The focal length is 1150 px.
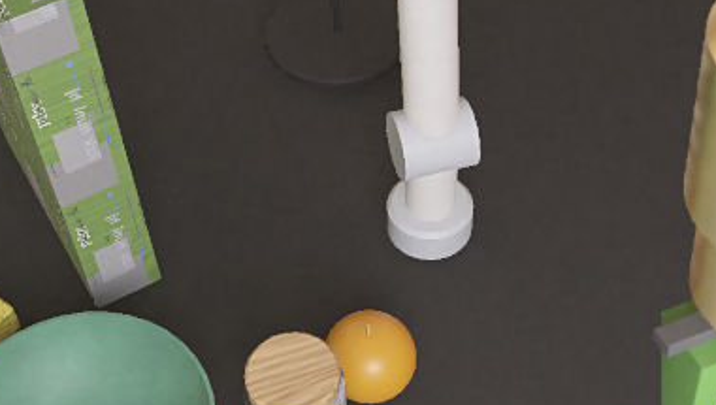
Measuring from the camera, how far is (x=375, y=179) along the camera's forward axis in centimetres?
98.6

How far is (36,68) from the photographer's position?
2.343 ft

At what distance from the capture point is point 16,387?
834mm

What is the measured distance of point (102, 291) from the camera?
0.897 metres

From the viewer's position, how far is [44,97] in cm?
73.3

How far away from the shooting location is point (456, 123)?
84.3cm
